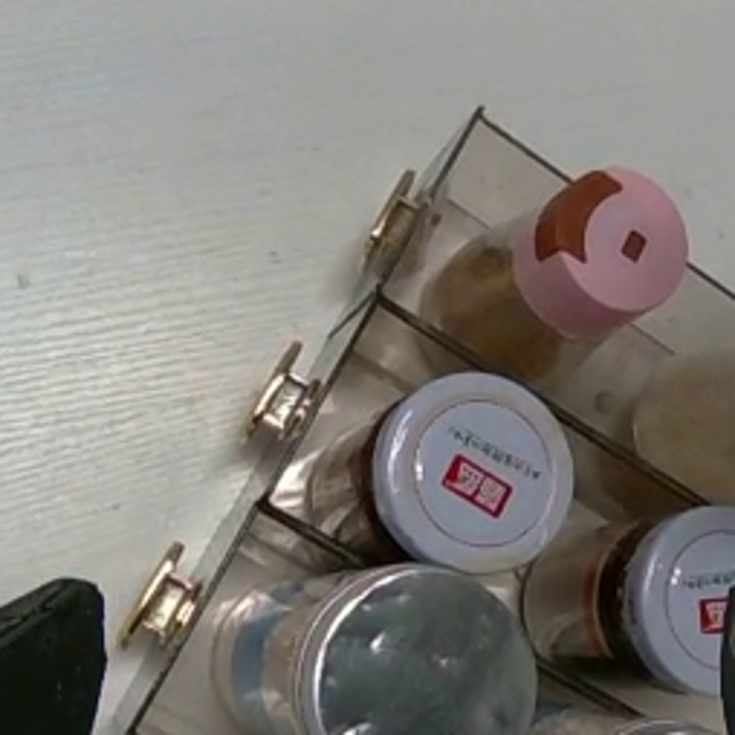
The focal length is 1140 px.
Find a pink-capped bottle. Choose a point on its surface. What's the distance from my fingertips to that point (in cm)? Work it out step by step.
Where the fingertips would meet: at (406, 610), depth ~ 14.9 cm
Pink-capped bottle: at (536, 290), depth ~ 35.9 cm
Ahead = object depth - fingertip depth = 35.9 - 14.9 = 21.0 cm
Right of the fingertips ~ 3.4 cm
Down from the fingertips ~ -7.7 cm
Distance = sqrt(ahead**2 + right**2 + down**2) = sqrt(21.0**2 + 3.4**2 + (-7.7)**2) = 22.6 cm
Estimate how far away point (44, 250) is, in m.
0.400
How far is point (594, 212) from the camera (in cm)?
35.1
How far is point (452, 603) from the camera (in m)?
0.276
